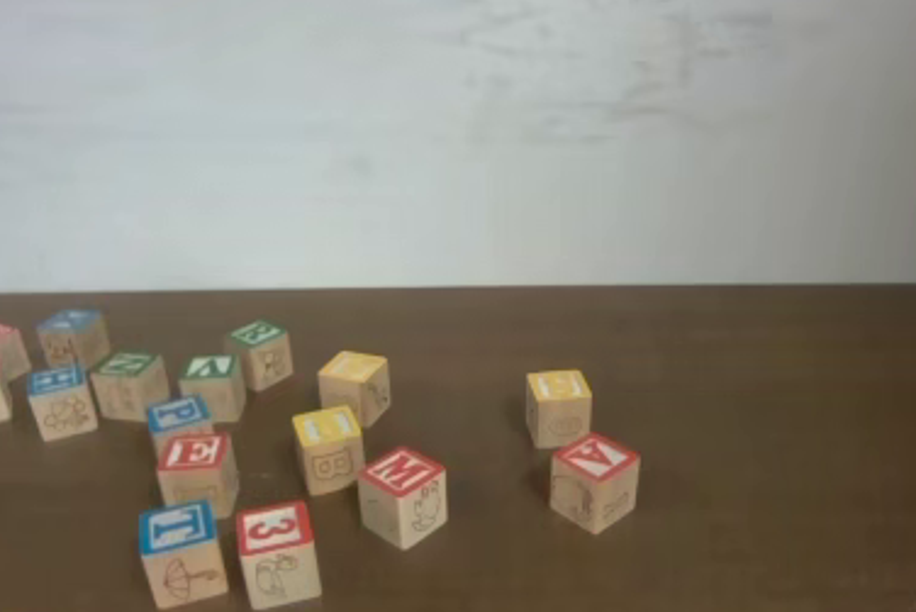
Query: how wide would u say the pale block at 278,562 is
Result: I'd say 1.1 inches.
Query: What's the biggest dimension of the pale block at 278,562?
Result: close to 1.6 inches
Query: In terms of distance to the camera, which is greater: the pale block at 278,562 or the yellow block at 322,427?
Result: Probably the yellow block.
